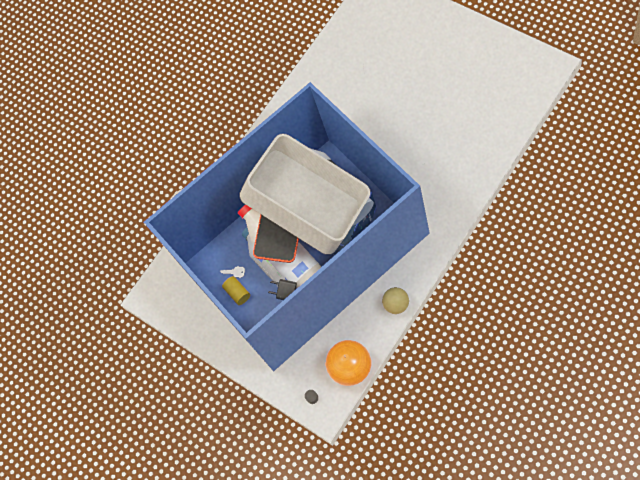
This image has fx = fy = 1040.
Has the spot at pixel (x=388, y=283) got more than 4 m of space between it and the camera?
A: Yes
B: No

B

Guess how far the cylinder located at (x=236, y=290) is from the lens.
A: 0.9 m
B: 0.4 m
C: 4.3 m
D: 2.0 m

D

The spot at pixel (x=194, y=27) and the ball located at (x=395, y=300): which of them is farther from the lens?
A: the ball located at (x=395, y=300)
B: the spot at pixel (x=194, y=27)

B

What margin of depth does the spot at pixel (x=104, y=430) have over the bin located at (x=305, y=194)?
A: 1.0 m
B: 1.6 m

A

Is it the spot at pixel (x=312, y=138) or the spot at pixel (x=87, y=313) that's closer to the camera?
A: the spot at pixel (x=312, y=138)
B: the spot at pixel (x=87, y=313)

A

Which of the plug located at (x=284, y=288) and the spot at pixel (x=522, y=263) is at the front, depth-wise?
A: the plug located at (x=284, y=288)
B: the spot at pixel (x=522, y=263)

A

